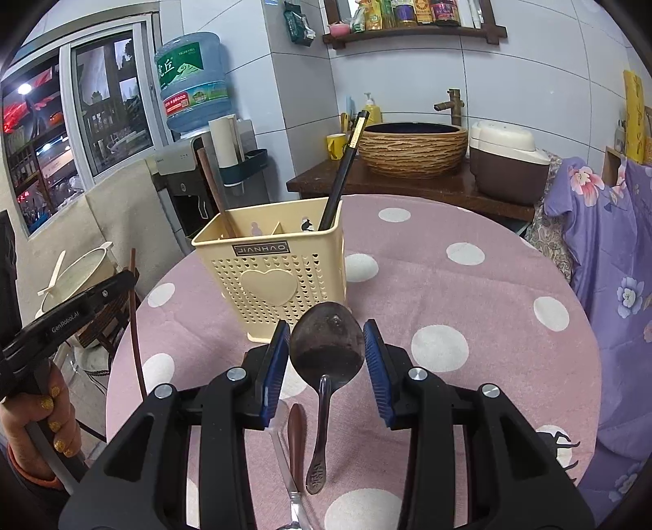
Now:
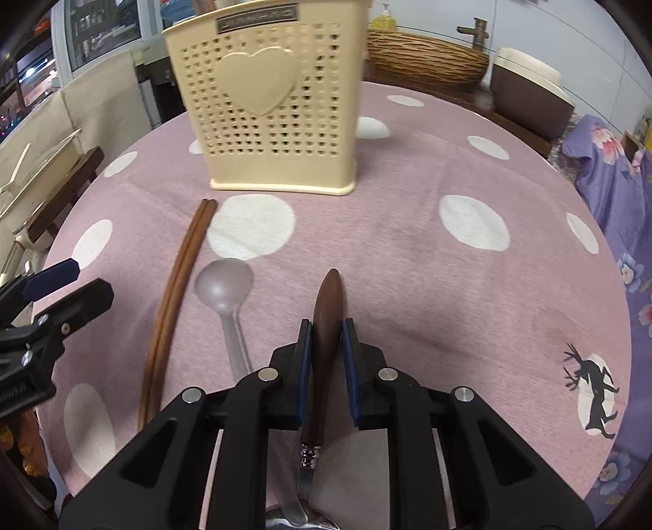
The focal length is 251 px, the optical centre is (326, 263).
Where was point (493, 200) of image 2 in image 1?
[459, 320]
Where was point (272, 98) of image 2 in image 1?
[284, 297]
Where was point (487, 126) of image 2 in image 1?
[468, 222]
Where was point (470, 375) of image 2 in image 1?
hidden
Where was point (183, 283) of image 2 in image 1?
hidden
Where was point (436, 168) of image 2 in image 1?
[413, 301]
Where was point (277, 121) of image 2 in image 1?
[290, 308]
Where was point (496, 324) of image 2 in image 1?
hidden
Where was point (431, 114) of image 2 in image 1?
[416, 228]
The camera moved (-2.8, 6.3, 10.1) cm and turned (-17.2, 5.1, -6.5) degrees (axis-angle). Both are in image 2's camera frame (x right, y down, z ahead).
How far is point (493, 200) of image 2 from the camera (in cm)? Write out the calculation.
Match in image 1: (459, 320)
Lens distortion: too large to triangulate
Estimated depth: about 20.3 cm
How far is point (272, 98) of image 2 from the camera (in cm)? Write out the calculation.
Match in image 1: (284, 297)
Lens distortion: too large to triangulate
Estimated depth: about 13.6 cm
